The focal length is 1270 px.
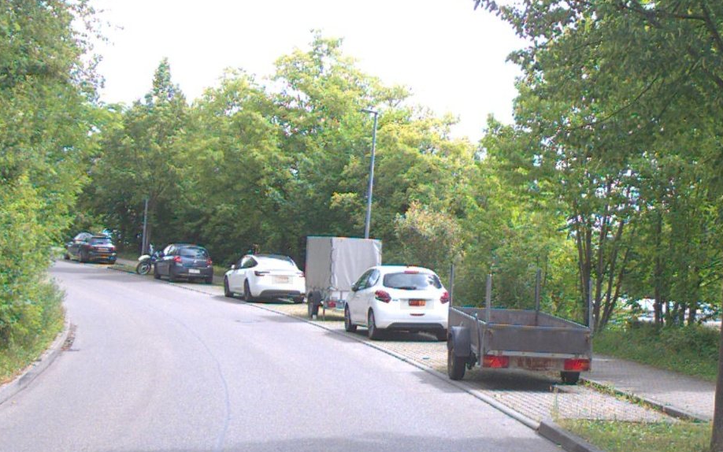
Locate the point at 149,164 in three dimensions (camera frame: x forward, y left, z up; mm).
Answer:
(60858, 9860, 2694)

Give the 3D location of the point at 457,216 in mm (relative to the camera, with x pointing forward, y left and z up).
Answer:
(42807, -3225, 292)

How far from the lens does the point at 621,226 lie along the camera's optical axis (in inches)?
1150

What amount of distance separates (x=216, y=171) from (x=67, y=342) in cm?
3154

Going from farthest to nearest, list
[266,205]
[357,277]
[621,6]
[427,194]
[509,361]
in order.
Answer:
[266,205] > [427,194] > [357,277] > [509,361] > [621,6]

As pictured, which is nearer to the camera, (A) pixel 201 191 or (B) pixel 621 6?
(B) pixel 621 6

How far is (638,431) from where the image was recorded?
1181 centimetres

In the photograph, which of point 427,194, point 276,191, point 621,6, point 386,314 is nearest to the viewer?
point 621,6

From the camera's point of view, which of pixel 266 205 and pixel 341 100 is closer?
pixel 341 100

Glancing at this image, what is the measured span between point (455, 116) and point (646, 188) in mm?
22431

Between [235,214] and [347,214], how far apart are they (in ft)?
60.5

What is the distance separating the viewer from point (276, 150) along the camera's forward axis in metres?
51.5

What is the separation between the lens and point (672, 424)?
1261 centimetres

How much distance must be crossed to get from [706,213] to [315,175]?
26.8 m

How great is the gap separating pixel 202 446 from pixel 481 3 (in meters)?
4.54

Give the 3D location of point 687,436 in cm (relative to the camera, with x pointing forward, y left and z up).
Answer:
(1162, -304, -188)

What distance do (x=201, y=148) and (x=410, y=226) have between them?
16.9m

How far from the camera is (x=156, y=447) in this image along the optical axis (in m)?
11.5

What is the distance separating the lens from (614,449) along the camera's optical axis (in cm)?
1065

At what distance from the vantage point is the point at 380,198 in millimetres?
45867

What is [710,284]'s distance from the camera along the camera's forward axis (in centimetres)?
2489

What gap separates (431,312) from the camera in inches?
1024

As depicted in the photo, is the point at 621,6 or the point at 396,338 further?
the point at 396,338
